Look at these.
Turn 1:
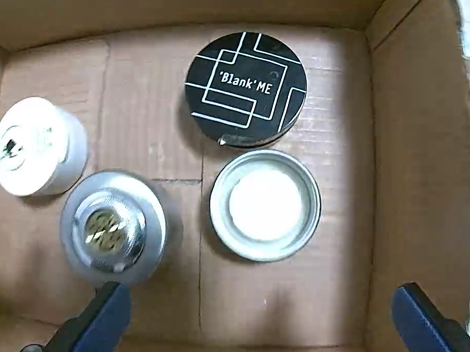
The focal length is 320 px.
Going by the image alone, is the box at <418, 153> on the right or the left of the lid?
right
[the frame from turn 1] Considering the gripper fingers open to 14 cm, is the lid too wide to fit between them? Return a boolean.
False
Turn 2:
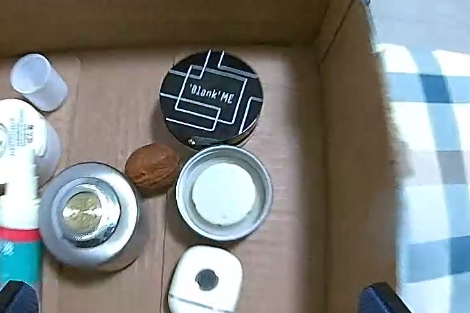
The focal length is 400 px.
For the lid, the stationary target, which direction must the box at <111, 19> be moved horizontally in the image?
right
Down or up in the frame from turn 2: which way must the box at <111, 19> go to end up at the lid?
down
